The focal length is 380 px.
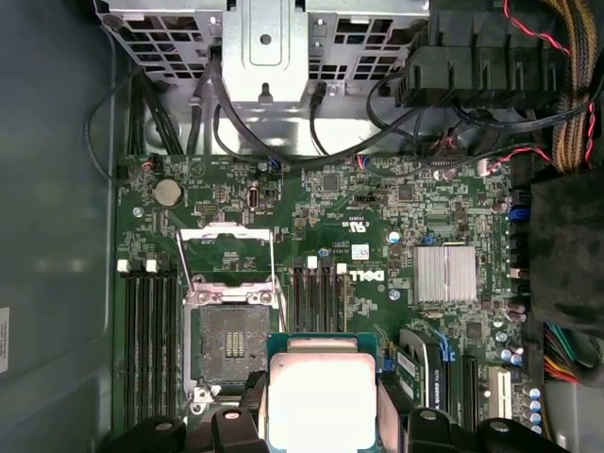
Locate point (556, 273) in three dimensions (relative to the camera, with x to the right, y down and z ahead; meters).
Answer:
(0.165, 0.027, 0.238)

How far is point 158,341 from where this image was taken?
276 millimetres

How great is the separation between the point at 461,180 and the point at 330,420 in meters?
0.217

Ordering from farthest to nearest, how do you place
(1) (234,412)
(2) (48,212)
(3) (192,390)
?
1. (3) (192,390)
2. (2) (48,212)
3. (1) (234,412)

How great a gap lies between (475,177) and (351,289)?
0.430 feet

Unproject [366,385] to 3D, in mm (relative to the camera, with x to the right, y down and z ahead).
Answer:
(26, 61, 149)

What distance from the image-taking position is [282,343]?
0.154 metres

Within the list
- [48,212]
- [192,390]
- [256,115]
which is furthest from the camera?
[256,115]

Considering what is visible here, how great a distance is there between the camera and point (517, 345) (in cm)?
28.2

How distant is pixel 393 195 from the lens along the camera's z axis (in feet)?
0.952

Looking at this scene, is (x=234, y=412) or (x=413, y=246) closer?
(x=234, y=412)

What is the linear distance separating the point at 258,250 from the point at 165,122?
0.419 ft

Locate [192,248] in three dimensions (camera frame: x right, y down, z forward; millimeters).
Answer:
(-82, 13, 283)

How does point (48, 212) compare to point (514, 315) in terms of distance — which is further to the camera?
point (514, 315)

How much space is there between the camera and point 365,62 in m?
0.271

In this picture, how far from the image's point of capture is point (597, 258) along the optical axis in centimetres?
20.8

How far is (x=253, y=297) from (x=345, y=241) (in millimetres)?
82

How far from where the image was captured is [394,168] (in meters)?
0.291

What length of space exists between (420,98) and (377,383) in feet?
0.559

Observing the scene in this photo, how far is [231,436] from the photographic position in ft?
0.310

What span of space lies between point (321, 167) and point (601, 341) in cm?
21.2

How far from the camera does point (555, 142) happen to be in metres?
0.236

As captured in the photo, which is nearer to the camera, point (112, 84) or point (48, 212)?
point (48, 212)
